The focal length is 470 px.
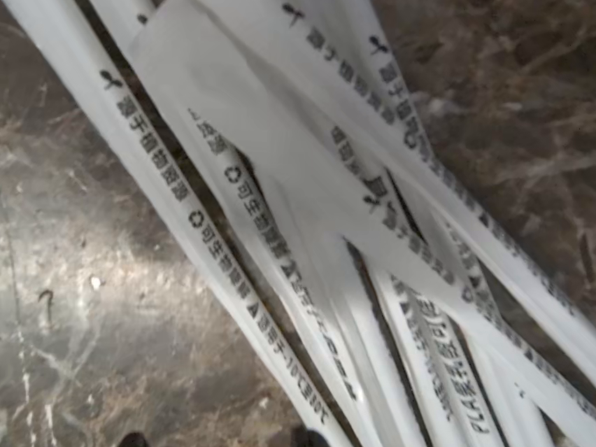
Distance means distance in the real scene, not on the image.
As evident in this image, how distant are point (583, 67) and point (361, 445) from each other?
12.0 cm

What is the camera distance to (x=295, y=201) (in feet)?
0.356

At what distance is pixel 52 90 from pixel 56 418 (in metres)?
0.093

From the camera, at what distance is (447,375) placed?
0.504ft

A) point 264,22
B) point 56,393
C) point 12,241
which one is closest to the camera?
point 264,22

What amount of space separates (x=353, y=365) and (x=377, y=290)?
0.019m

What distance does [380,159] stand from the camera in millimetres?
118

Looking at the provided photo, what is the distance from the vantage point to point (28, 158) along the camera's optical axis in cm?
10.5

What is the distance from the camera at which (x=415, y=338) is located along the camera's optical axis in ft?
0.455

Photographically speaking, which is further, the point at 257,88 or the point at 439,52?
the point at 439,52

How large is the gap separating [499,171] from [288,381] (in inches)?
3.08

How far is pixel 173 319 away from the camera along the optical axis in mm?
132

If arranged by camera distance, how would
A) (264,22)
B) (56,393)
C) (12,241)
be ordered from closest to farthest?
(264,22)
(12,241)
(56,393)

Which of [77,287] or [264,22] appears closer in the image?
[264,22]

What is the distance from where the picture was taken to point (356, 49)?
10.7 centimetres

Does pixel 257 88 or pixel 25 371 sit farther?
pixel 25 371

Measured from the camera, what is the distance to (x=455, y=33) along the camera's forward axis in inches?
4.57

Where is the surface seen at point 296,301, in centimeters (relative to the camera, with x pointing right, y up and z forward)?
(-0.2, -1.9, 13.2)

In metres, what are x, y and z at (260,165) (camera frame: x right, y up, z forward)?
(-0.009, 0.012, 0.100)

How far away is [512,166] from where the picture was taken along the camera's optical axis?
0.134m

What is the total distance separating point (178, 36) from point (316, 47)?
0.089ft

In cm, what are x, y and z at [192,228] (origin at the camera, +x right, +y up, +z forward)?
(-2.7, -0.1, 11.6)

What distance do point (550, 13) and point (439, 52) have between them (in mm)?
27
